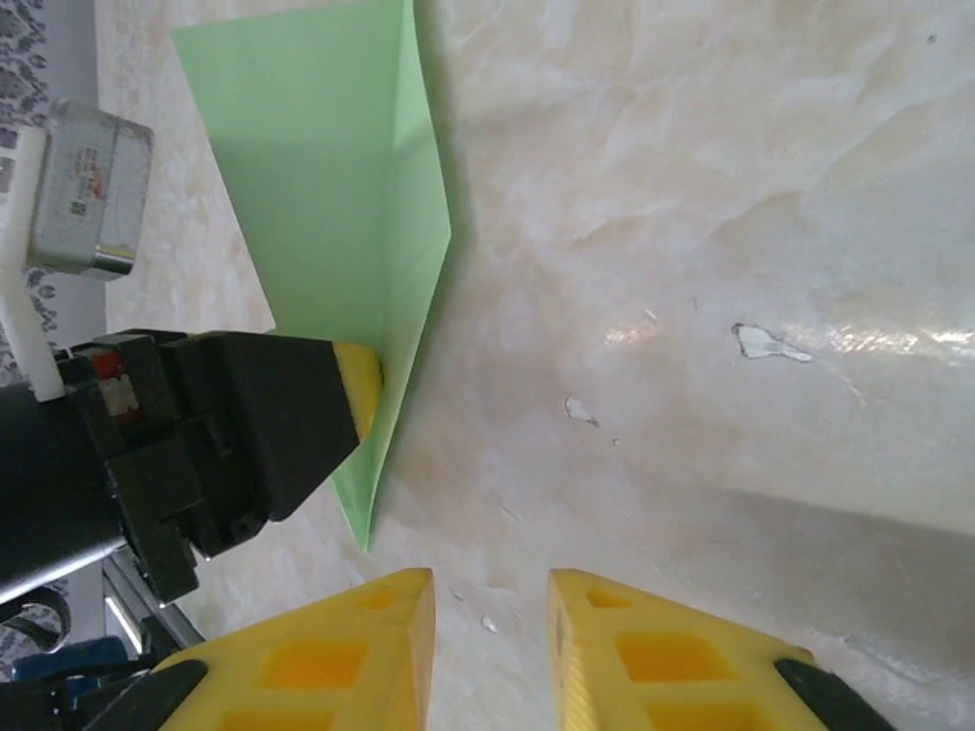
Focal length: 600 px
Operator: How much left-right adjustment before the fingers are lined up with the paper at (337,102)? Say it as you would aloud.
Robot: five centimetres left
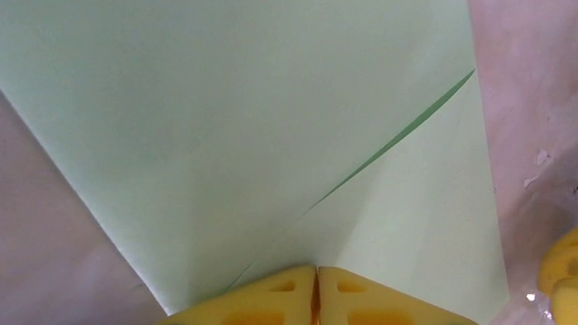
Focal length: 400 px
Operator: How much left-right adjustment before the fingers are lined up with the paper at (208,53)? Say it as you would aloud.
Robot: two centimetres left
